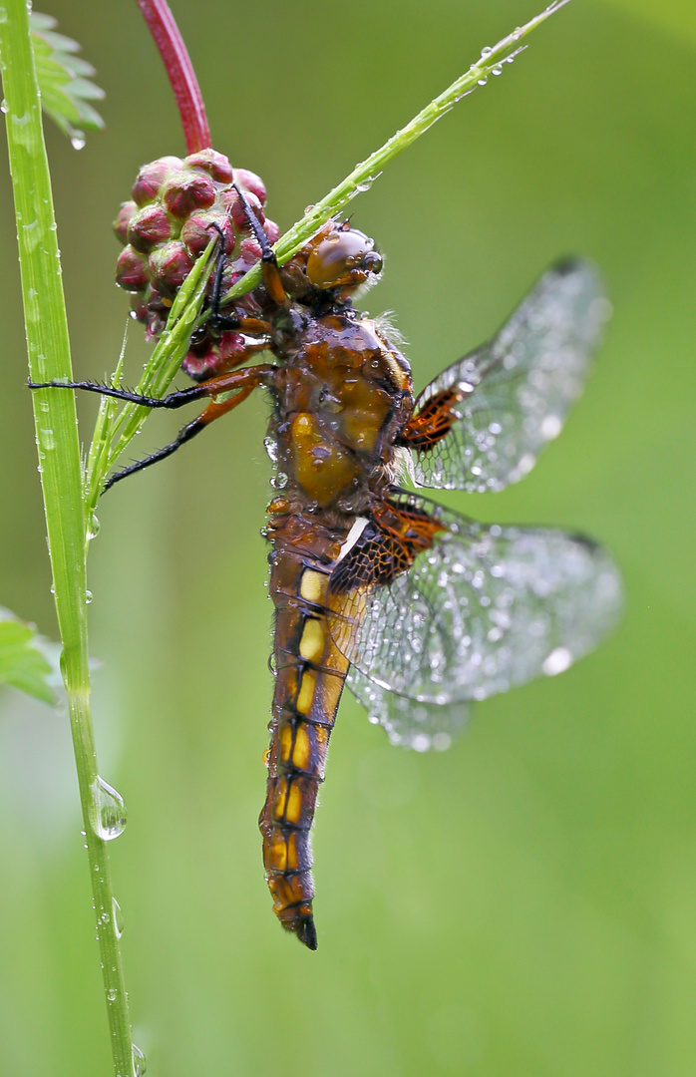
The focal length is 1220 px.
Could you estimate how far the dragonfly is from the camera?
77 mm.
